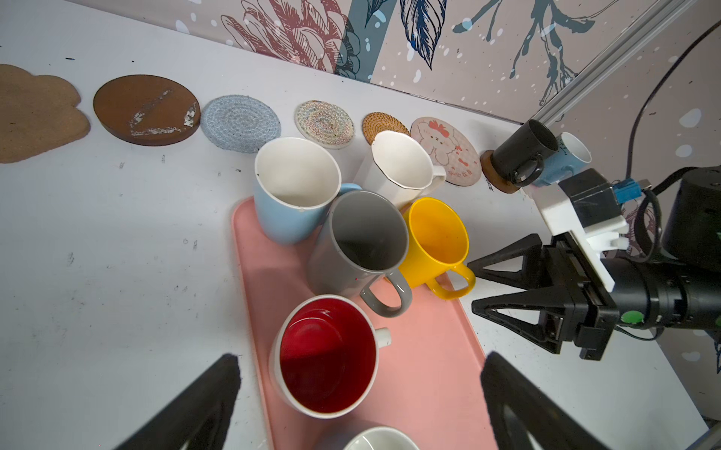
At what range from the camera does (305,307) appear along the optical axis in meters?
0.223

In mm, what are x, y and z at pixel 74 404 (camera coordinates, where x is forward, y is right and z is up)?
(197, -221, -134)

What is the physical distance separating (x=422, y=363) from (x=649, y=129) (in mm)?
735

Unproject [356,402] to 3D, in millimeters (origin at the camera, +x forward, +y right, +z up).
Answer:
(193, -2, -130)

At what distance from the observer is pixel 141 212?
0.276 m

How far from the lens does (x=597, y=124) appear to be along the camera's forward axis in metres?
0.666

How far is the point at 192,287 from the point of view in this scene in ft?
0.855

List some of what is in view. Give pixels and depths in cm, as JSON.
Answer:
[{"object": "red-lined cup", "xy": [328, 358], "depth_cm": 26.8}]

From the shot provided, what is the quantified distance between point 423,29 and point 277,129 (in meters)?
0.384

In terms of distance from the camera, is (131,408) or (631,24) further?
(631,24)

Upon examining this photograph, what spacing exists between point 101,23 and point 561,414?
0.614 m

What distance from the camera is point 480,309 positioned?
0.259 metres

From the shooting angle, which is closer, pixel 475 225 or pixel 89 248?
pixel 89 248

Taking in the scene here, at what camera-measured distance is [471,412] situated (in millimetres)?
306

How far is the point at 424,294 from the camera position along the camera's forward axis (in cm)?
35.7

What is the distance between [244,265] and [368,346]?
16.1cm

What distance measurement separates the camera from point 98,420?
0.648ft

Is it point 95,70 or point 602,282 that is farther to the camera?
point 95,70
